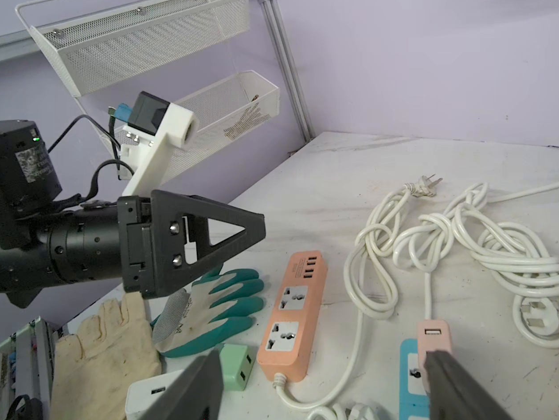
[INFO] the blue strip seen at (409,399) distance to camera: 24.5 cm
[INFO] 3D distance between the pale-pink plug seen at (432,335) and the blue strip seen at (409,399): 5.4 cm
[INFO] the pale-pink plug seen at (432,335) distance to camera: 26.0 cm
[INFO] d(the surface at (244,12), the surface at (205,86)): 18.0 cm
